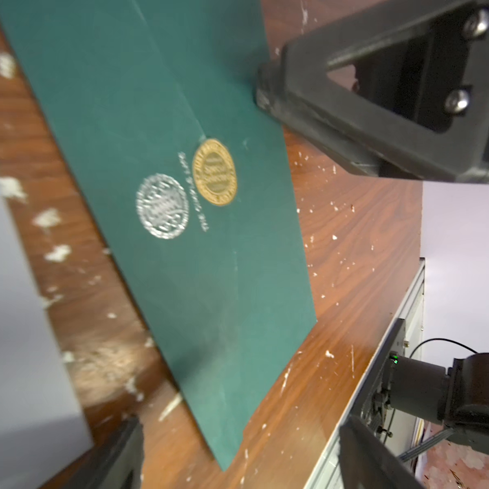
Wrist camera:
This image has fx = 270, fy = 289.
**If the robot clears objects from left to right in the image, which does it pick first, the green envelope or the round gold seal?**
the green envelope

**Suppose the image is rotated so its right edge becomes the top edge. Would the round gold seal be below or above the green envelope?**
above

